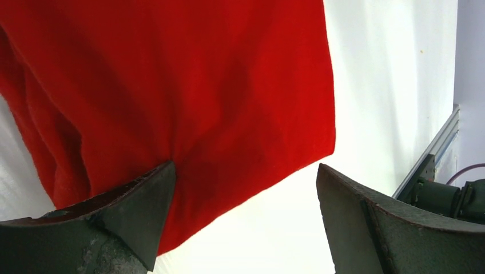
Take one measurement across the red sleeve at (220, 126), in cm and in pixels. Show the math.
Physical size: about 21.4 cm
Endpoints: (18, 126), (334, 126)
Apparent size = 334 - 18 = 316 px
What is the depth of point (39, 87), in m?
0.106
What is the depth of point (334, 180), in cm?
11.9
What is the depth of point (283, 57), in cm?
17.6
